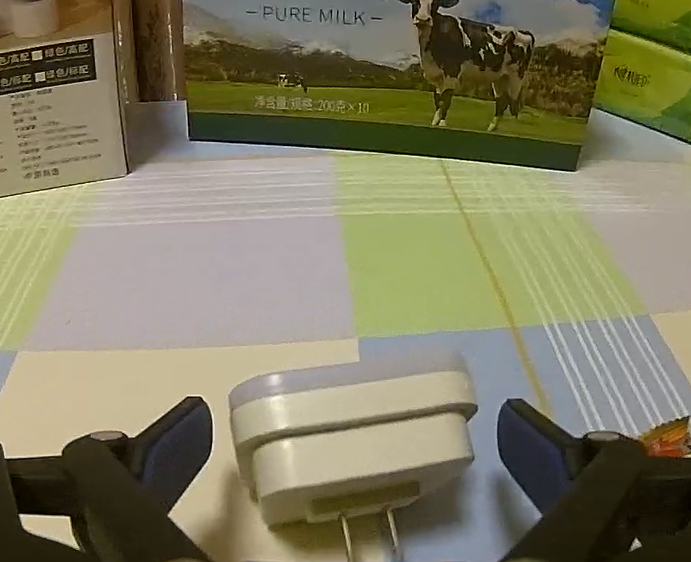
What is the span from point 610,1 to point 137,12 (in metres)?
1.048

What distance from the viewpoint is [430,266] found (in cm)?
28.2

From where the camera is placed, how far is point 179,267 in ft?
0.886

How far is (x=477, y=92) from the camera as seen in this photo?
1.142 feet

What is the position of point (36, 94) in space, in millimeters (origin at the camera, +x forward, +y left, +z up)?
(285, 175, 104)

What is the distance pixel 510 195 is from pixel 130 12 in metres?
1.038

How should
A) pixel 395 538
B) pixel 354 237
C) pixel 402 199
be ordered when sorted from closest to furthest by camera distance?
pixel 395 538 → pixel 354 237 → pixel 402 199

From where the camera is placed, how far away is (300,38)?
0.334 m

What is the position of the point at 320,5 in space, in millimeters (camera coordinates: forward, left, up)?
(322, 15, 164)

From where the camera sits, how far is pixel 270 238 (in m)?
0.293

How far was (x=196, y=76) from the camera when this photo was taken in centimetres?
35.2

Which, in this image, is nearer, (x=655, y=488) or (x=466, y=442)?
(x=655, y=488)

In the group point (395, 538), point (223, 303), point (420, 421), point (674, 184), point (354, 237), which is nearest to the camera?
point (420, 421)

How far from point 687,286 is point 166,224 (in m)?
0.282

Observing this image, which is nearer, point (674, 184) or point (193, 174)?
point (193, 174)

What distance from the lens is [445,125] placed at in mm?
363

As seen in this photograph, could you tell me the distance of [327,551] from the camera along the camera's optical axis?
0.535 ft

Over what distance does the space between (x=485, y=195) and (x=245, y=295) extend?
0.538 feet

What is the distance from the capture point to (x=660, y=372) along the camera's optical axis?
228mm

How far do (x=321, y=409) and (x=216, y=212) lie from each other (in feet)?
0.653

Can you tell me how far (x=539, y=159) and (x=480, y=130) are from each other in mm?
47

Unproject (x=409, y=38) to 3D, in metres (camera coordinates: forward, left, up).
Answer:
(0.330, -0.038, 0.146)

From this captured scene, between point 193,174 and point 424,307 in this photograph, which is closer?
point 424,307
